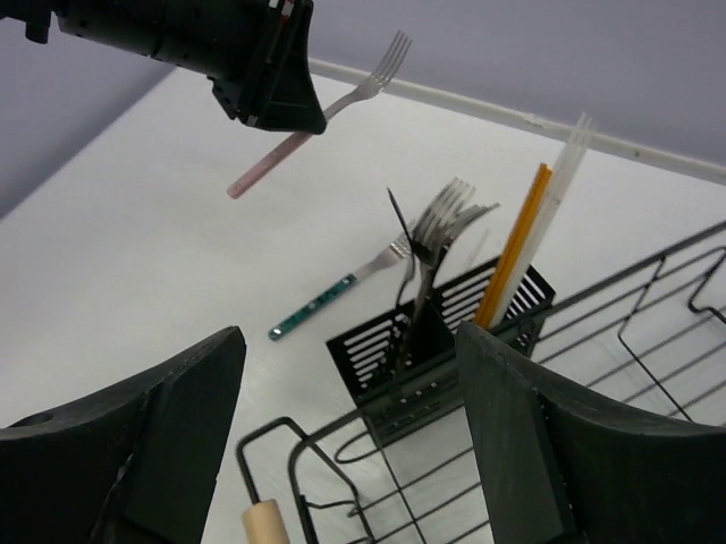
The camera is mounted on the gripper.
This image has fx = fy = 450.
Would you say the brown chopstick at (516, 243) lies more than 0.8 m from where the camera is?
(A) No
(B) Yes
(A)
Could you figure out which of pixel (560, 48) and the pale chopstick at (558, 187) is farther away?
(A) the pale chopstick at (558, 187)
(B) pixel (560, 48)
(B)
